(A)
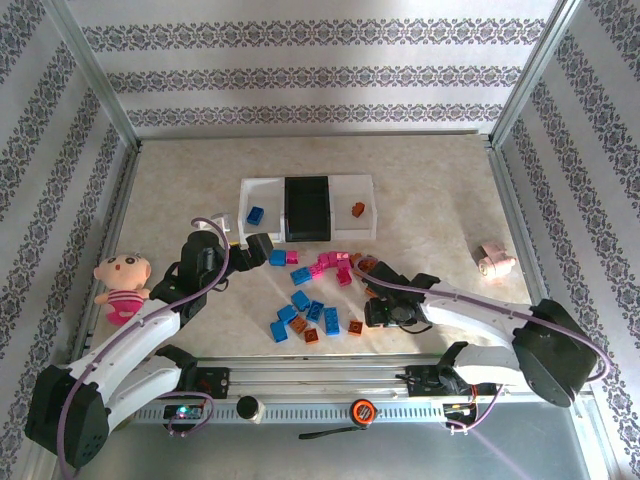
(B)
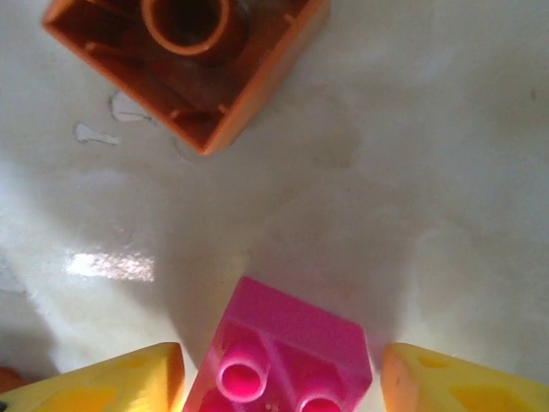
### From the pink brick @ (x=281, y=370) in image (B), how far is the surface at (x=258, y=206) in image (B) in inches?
1.3 inches

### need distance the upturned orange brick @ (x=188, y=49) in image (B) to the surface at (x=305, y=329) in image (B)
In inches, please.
2.3 inches

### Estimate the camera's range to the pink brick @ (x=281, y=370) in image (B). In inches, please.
3.0 inches

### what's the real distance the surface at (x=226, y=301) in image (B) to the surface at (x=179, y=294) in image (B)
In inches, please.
0.4 inches

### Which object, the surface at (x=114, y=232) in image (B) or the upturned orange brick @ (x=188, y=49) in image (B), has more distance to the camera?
the surface at (x=114, y=232) in image (B)

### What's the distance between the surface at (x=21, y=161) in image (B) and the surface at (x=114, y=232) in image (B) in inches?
1.1 inches

